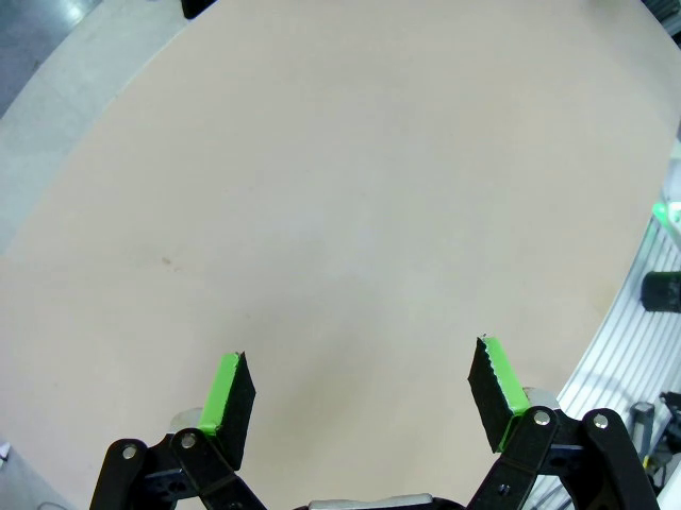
Q1. Tell which is farther away: the surface at column 598, row 362 or the surface at column 185, row 227.
A1. surface at column 598, row 362

Q2. Tell which is farther away: the surface at column 300, row 401 or the surface at column 38, row 57.
A2. surface at column 38, row 57

Q3. Tell which is farther away: the surface at column 599, row 292 or the surface at column 93, row 420.
A3. surface at column 599, row 292

Q4. Between the surface at column 598, row 362 and the surface at column 599, row 292, what's the distance? I need it in millimeters.
A4. 245

Q5. How far away does the surface at column 84, row 291 sit from the point where this was shot? I need it in millimeters.
A5. 333

Q6. how far is the surface at column 38, row 57 from the surface at column 93, row 420 in real life
I need it in millimeters.
A6. 1722

